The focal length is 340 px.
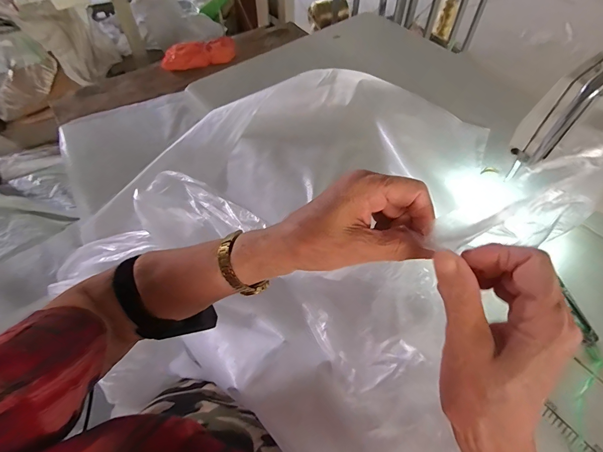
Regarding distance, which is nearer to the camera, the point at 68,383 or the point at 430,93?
the point at 68,383

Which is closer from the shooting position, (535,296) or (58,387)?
(535,296)

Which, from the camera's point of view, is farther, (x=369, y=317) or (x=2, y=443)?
(x=369, y=317)

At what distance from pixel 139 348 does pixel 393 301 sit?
0.413m

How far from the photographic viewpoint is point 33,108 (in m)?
1.551

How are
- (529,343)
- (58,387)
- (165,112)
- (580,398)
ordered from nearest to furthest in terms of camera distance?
(529,343), (58,387), (580,398), (165,112)

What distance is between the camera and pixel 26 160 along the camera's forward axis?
57.15 inches

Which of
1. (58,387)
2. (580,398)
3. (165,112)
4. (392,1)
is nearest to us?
(58,387)

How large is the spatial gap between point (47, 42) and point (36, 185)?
2.105 feet

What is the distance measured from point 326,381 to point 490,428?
0.215 metres

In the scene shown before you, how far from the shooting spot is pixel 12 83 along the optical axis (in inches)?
54.80

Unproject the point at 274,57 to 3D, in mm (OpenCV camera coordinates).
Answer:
(-58, -362, 727)

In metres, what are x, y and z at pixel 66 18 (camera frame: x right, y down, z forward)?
(-0.968, -0.852, 1.394)

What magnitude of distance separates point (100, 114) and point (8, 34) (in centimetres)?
87.1

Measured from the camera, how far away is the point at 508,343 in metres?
0.182

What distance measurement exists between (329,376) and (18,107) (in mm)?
1863

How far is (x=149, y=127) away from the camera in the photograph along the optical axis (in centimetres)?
105.0

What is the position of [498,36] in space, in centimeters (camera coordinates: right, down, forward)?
(105.1, -101.4, 181.1)

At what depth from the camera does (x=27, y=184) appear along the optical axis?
1.373m

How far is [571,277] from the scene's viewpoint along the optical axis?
411mm

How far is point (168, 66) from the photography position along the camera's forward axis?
1.117 meters

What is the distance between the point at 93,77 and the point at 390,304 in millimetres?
1627

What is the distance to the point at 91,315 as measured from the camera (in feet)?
0.947
